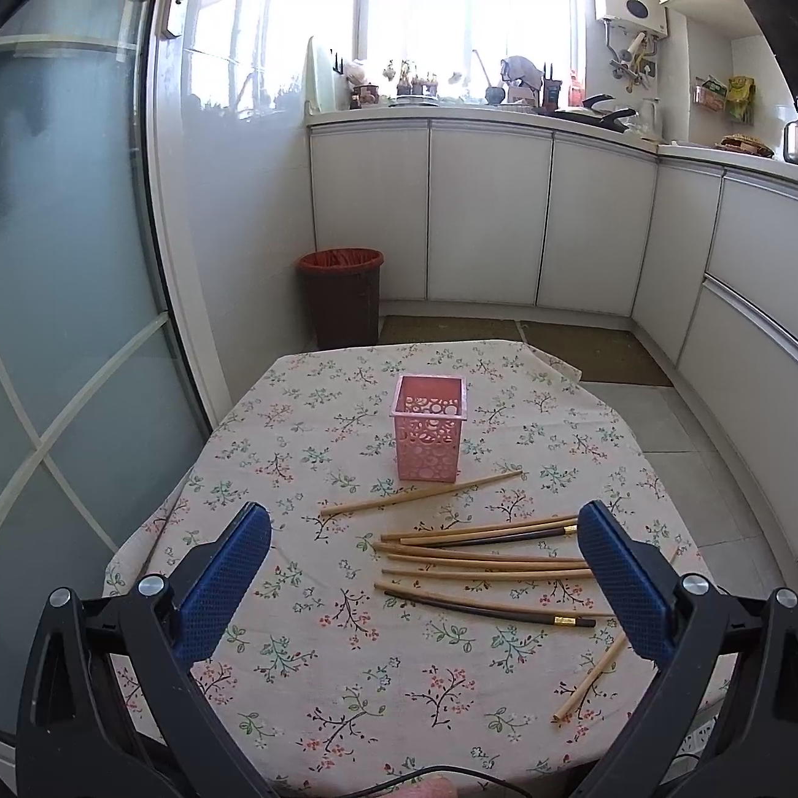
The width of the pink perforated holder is 3 inches.
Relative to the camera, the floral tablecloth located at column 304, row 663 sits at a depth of 10 inches.
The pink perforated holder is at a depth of 15 inches.
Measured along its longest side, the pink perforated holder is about 5 inches.
